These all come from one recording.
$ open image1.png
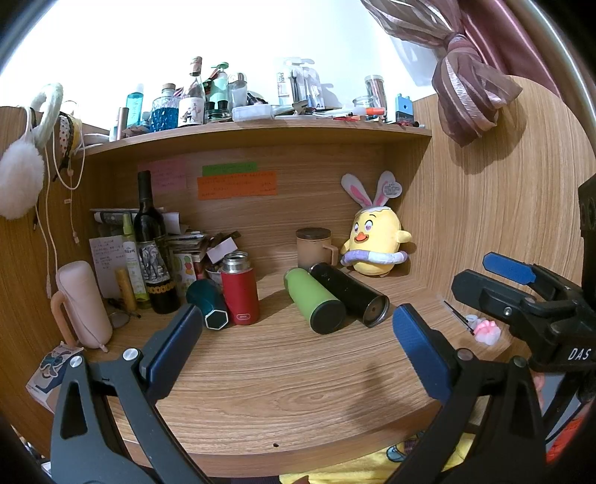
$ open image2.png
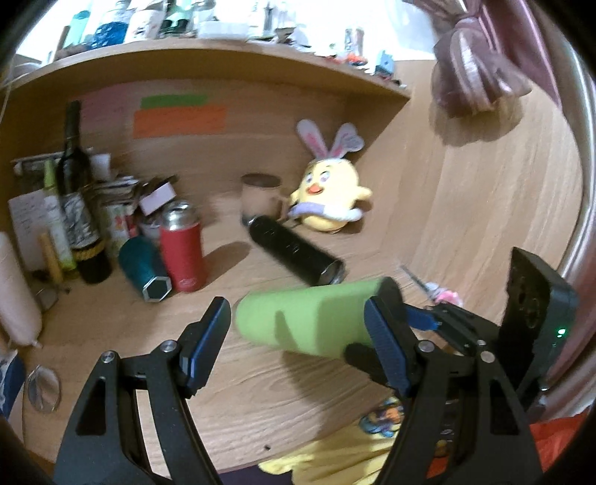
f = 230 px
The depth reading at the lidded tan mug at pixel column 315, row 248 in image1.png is 21.9 inches.
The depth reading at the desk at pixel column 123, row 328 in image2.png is 8.8 inches.
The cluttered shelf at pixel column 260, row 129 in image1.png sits 13.9 inches from the camera.
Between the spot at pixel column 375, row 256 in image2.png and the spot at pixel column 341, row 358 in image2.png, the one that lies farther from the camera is the spot at pixel column 375, row 256 in image2.png.
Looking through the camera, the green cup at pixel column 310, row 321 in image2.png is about 6.6 inches away.
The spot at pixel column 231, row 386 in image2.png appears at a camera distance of 7.9 inches.
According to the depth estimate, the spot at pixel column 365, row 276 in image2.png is 16.5 inches from the camera.
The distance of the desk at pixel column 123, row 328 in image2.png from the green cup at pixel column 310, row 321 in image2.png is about 10.1 inches.
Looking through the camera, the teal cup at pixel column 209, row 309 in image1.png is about 14.2 inches away.
